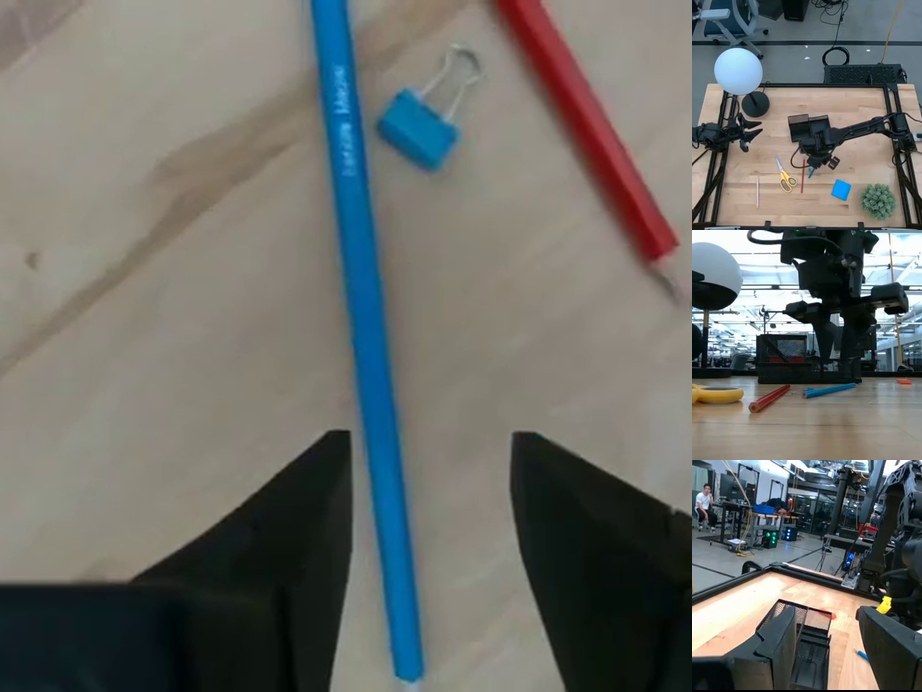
- sideways move to the red pencil at (590, 142): right 36 mm
- measured fingertip distance to the blue pencil at (362, 327): 36 mm
- Hand cam up/down from the tool axis for the red pencil at (590, 142): up
- the red pencil at (590, 142) depth along approach from the gripper tips: 42 mm
- forward gap from the fingertips along the gripper's axis to the small blue binder clip at (421, 119): 41 mm
